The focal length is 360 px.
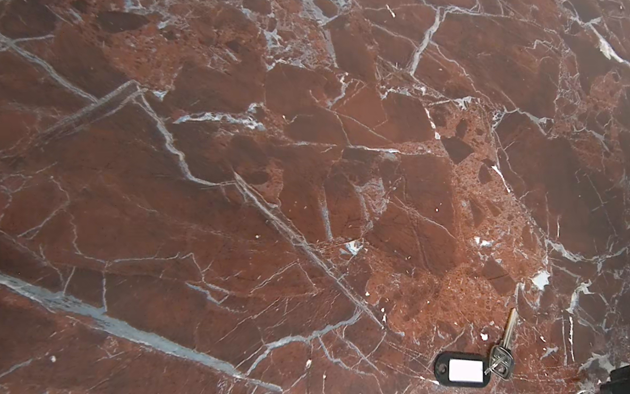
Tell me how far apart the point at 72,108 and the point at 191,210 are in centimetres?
8.6

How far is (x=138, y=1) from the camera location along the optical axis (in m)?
0.279

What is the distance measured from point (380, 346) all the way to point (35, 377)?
188mm

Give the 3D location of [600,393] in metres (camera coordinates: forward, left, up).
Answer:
(0.236, -0.228, -0.147)

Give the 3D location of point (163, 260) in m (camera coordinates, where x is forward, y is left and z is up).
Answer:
(0.231, 0.087, -0.037)

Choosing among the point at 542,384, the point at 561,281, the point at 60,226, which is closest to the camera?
the point at 60,226

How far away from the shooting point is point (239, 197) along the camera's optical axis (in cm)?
25.1

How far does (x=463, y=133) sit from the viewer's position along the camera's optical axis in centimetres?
30.5

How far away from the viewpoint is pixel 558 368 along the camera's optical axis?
0.256 meters

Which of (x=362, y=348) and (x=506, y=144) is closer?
(x=362, y=348)

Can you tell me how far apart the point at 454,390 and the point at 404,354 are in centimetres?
4.7

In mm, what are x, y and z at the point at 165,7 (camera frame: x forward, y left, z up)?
(282, 97, 119)

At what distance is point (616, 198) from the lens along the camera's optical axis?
323 mm

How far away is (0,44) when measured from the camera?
0.253 meters

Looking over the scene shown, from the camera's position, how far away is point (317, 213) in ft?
0.844

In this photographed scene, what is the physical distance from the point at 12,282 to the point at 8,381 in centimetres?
4.6

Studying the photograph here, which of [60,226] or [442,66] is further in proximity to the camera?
[442,66]

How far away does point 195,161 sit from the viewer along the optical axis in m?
0.253

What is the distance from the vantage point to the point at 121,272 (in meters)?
0.226

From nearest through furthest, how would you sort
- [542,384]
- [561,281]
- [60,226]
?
[60,226] < [542,384] < [561,281]

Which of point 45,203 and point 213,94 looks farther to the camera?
point 213,94

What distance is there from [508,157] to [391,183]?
12.4cm

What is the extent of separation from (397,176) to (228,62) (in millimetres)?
143
